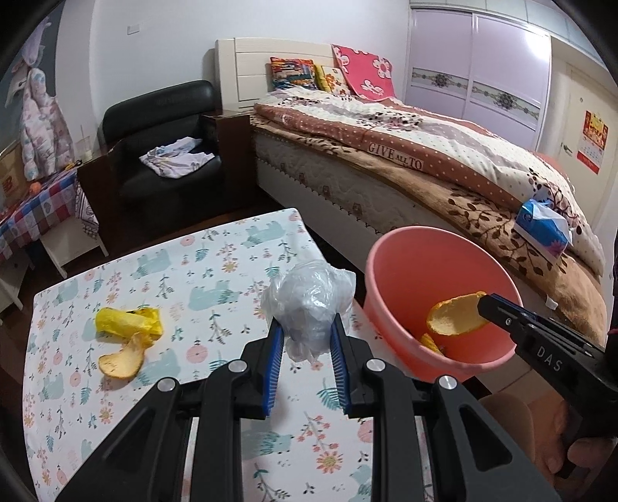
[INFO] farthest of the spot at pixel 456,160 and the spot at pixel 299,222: the spot at pixel 456,160
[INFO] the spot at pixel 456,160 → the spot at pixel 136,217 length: 128.3 centimeters
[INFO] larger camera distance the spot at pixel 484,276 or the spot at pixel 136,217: the spot at pixel 136,217
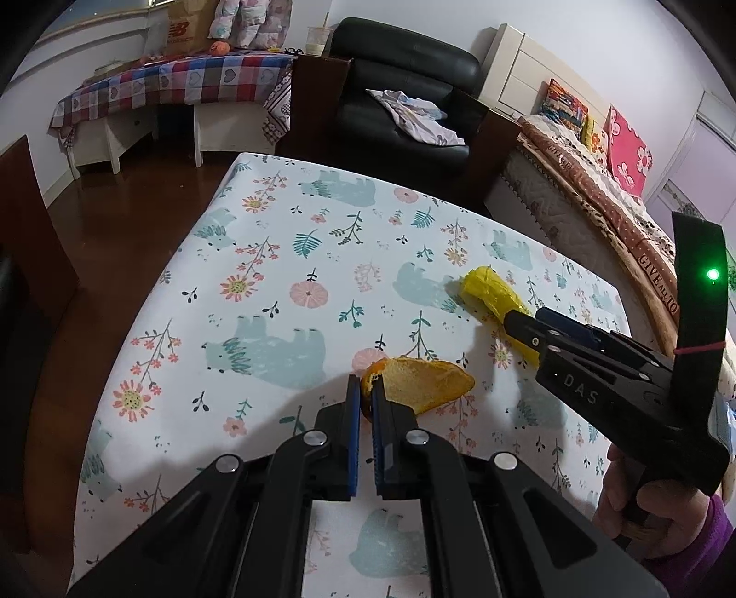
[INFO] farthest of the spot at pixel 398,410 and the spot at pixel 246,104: the spot at pixel 246,104
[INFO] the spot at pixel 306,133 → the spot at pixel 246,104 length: 29.0 centimeters
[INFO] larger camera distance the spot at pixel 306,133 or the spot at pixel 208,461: the spot at pixel 306,133
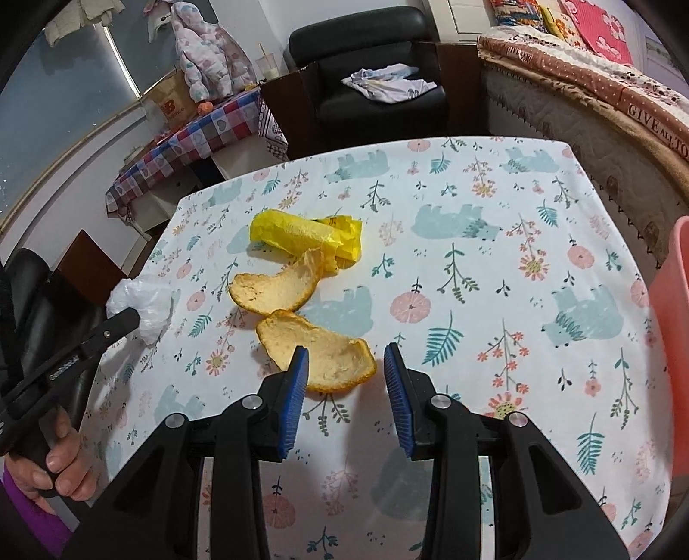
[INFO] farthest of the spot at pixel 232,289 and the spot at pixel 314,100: the spot at pixel 314,100
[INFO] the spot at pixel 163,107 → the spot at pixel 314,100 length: 98.7 centimeters
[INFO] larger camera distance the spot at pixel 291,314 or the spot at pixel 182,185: the spot at pixel 182,185
